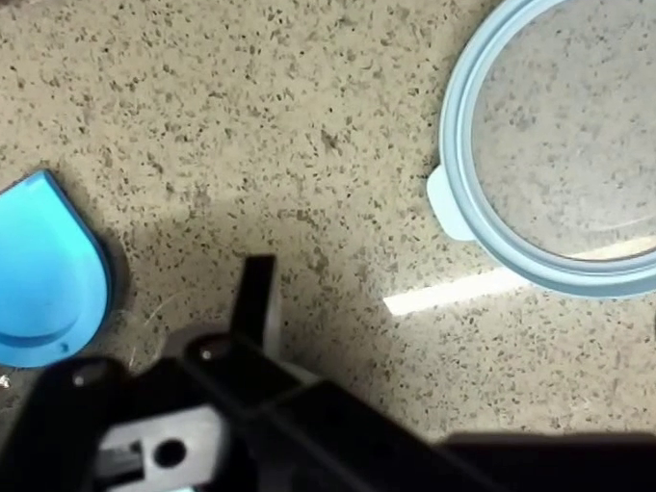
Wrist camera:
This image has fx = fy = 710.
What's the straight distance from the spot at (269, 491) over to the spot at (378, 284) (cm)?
My estimate is 32.6 centimetres.
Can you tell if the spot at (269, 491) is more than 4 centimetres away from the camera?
Yes
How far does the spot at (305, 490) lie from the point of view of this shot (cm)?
That's 9.8 centimetres.
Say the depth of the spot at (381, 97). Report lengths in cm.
Maybe 39.0 centimetres.
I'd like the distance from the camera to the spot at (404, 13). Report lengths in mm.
That's 376 millimetres.
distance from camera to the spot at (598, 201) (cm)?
Maybe 40.2 centimetres.
